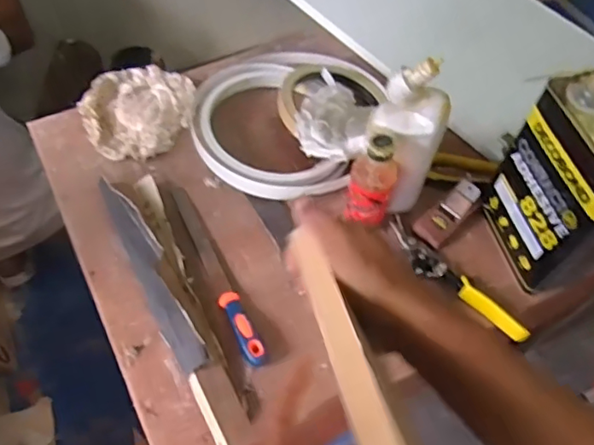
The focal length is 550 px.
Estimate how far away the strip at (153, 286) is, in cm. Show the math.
Edge pixels: (106, 180), (191, 373)
Real span: about 26.8 cm
Span in the image = sqrt((191 - 106)^2 + (373 - 180)^2) = 211 px
Distance from the camera = focal length * real span / span in the image = 550 * 26.8 / 211 = 69.9 cm
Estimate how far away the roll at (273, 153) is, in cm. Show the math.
Edge pixels: (195, 99), (385, 99)
Real span: about 29.4 cm
Span in the image = 385 - 195 = 190 px
Distance from the camera = focal length * real span / span in the image = 550 * 29.4 / 190 = 85.1 cm
